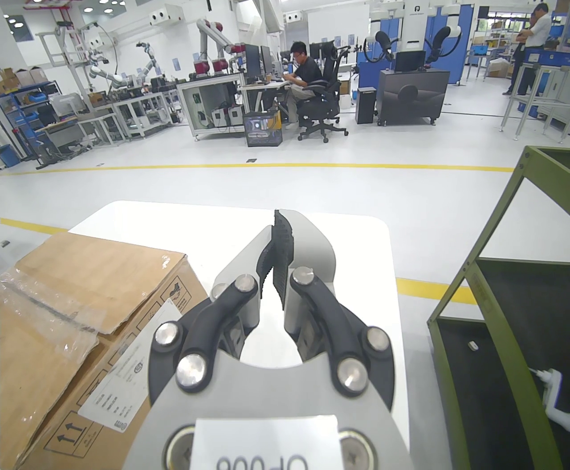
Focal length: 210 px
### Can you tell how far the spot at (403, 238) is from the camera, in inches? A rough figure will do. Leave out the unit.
52

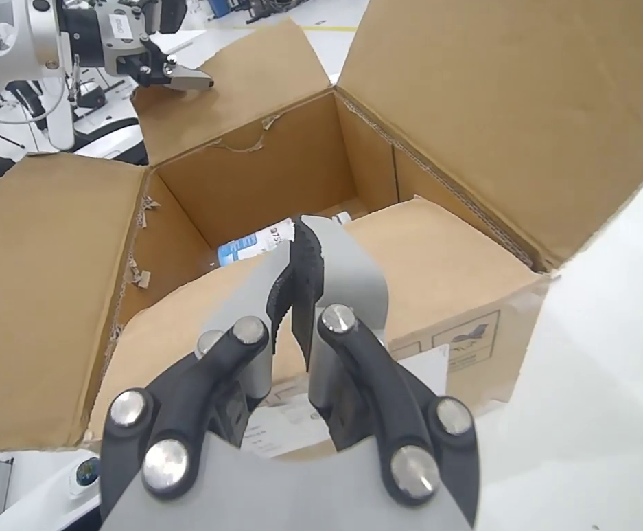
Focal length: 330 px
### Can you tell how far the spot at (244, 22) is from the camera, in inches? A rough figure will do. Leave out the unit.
177

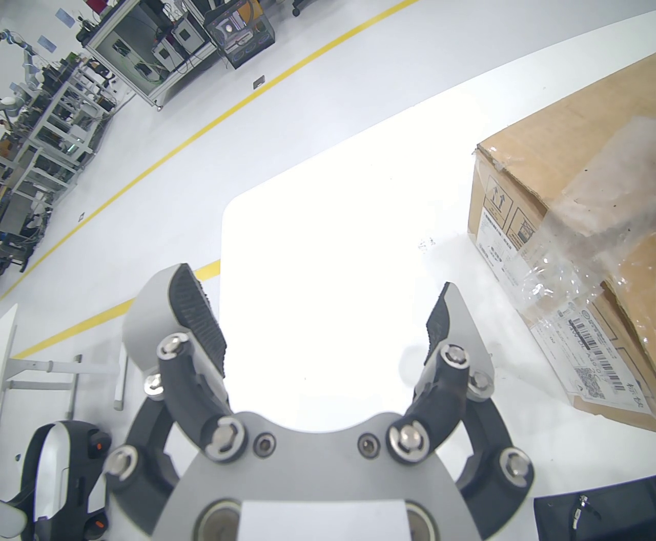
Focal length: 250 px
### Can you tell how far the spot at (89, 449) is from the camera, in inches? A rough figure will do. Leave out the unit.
47

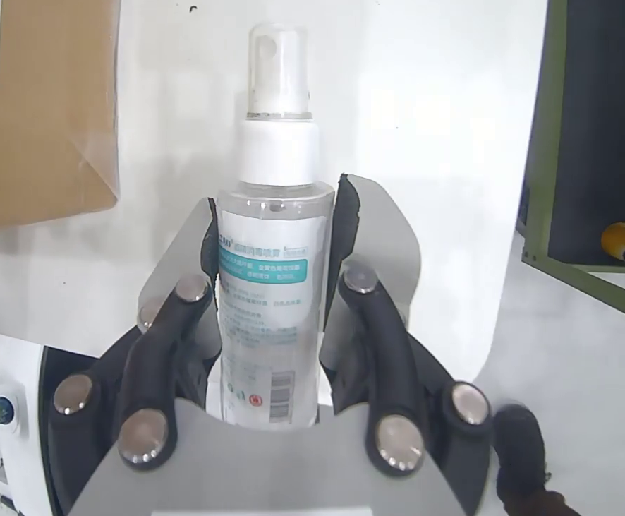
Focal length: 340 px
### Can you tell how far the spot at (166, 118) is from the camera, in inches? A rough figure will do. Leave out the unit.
7

